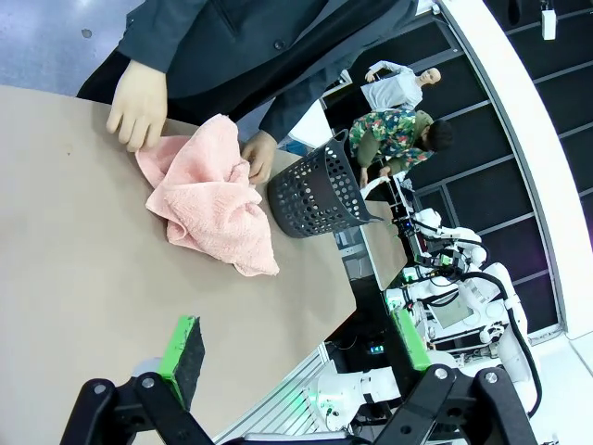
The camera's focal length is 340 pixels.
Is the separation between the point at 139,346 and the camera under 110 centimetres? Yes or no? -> yes
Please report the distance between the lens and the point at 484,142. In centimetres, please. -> 429.7 centimetres
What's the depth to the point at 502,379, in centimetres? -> 9.9 centimetres
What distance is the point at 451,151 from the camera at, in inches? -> 179.0 inches
